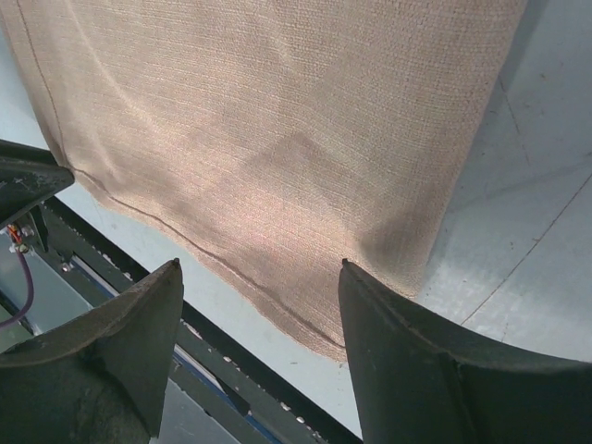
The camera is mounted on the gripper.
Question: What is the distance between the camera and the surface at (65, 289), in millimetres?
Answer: 463 mm.

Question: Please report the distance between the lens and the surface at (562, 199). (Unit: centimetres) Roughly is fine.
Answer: 11 cm.

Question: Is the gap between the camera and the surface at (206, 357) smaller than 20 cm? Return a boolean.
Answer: False

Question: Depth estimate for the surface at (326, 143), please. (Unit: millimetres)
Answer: 141 mm.

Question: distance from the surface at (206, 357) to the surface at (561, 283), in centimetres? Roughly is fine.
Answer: 26 cm.

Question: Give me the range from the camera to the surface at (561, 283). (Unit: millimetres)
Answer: 127 mm.

